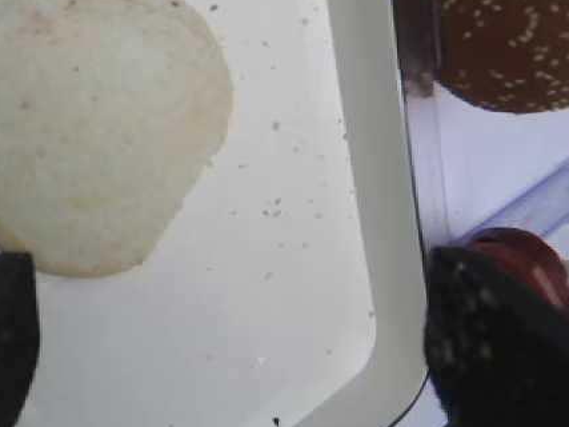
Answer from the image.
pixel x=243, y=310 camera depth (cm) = 25
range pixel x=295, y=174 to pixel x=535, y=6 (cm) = 10
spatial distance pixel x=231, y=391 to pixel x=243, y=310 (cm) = 3
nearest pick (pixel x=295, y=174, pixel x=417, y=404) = pixel x=295, y=174
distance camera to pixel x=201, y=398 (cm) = 25
